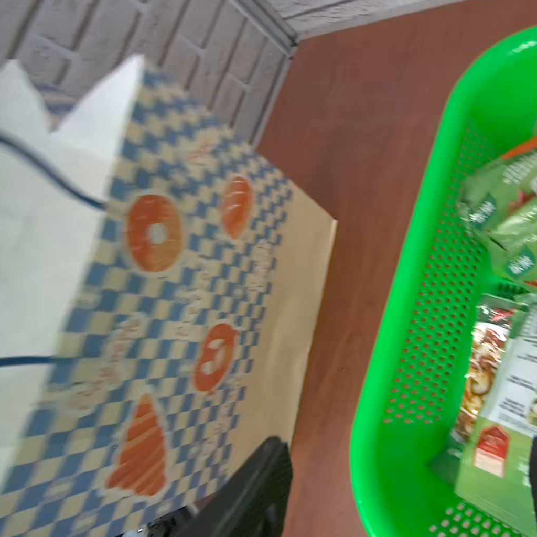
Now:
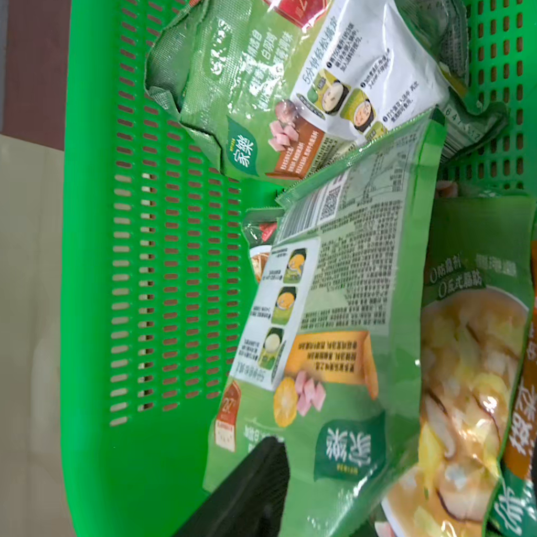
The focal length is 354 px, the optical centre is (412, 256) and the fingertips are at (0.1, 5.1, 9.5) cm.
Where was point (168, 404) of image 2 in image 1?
[407, 419]
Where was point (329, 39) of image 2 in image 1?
out of view
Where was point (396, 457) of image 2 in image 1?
out of view
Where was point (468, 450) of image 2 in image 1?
out of view
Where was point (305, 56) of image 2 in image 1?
out of view
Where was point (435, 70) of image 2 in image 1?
out of view
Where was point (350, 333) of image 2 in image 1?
out of view
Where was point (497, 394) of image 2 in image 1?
out of view
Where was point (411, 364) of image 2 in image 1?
out of view
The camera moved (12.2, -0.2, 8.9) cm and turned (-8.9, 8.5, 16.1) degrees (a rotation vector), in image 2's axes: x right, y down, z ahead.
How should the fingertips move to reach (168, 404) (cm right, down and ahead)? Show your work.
Same point in image 1: (407, 419)
Lens distortion: small
With the camera's turn undone = (407, 419) rotated by (8.9, -8.5, -16.1) degrees = (392, 360)
Shift in x = 392 − 168 = 224 px
Pixels from centre = 392 − 412 = -20 px
Depth = (focal length × move right − pixels from centre × move ahead) ÷ shift = (354 × 12.2 − (-20) × 8.9) ÷ 224 = (4318.8 − (-178)) ÷ 224 = 4496.8 ÷ 224 = 20.1 cm
Right of the camera ≈ -13.9 cm
Down from the camera ≈ 7.9 cm
From the fingertips = (right, down, depth) − fingertips = (-13.9, 7.9, 20.1) − (0.1, 5.1, 9.5) = (-14.0, 2.8, 10.6) cm
Would the fingertips close on that exact spot? no
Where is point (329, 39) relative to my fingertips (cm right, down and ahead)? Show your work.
Same point in image 1: out of view, so can't triangulate
Estimated depth ≈ 14.2 cm
Right of the camera ≈ -3.3 cm
Down from the camera ≈ -8.1 cm
From the fingertips = (right, down, depth) − fingertips = (-3.3, -8.1, 14.2) − (0.1, 5.1, 9.5) = (-3.4, -13.2, 4.7) cm
Would the fingertips close on that exact spot? no
